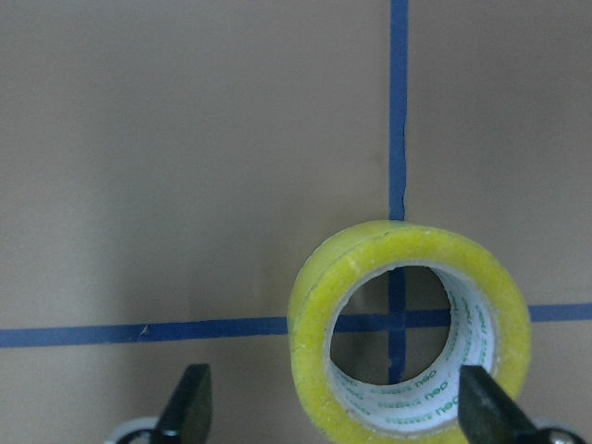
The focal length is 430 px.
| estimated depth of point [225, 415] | 21.4 cm |
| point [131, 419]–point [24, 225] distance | 10.7 cm |
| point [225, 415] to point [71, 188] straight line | 13.3 cm |
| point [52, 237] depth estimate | 20.1 cm |
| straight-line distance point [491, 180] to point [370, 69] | 8.1 cm |
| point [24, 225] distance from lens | 20.0 cm |
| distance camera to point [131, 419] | 21.1 cm |
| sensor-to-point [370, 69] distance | 20.4 cm |
